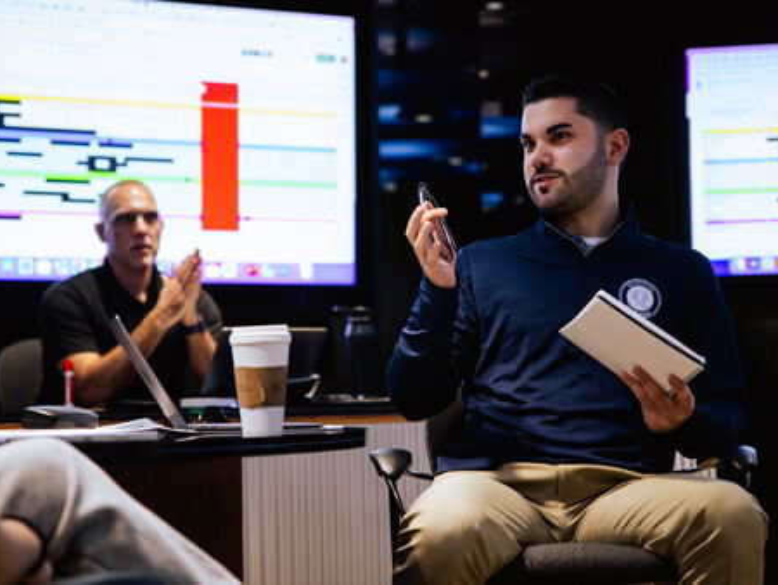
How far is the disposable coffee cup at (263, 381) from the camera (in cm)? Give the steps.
Edge pixels: (258, 325), (266, 437)
Physical span parallel to the image plane ≈ 17.2 cm
Span in the image = √((266 - 258)² + (437 - 325)²) = 112 px
Focal length ≈ 1060 px
Distance = focal length · physical span / span in the image = 1060 · 17.2 / 112 = 162.8 cm
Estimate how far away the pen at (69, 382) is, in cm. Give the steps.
Edge pixels: (69, 358), (69, 406)
Physical span parallel to the image plane ≈ 11.9 cm
Span in the image = 406 - 358 = 48 px
Distance = focal length · physical span / span in the image = 1060 · 11.9 / 48 = 262.8 cm
